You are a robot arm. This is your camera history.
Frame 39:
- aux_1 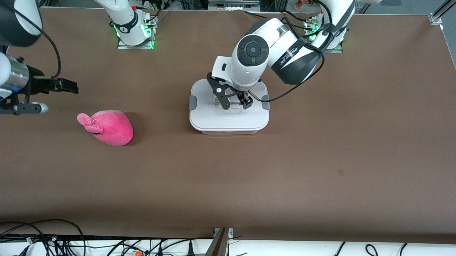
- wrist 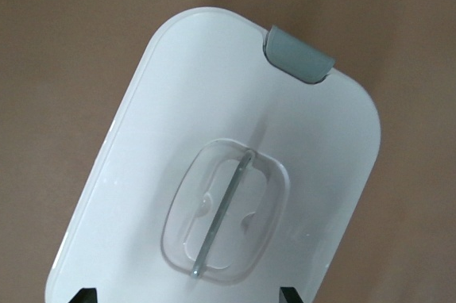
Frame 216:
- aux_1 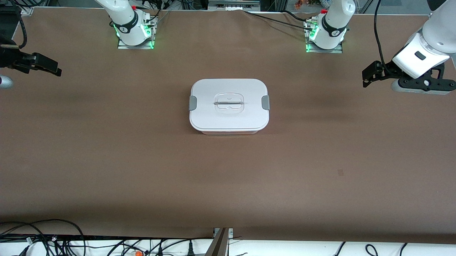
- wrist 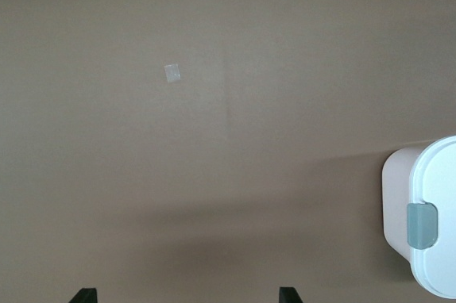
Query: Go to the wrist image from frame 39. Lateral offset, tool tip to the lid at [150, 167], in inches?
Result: 1.5 inches to the left
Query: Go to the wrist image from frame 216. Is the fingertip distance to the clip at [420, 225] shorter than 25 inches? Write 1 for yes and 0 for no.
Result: 1
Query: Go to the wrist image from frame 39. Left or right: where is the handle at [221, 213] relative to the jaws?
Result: right
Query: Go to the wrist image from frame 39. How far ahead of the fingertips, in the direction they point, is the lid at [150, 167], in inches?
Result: 4.0 inches
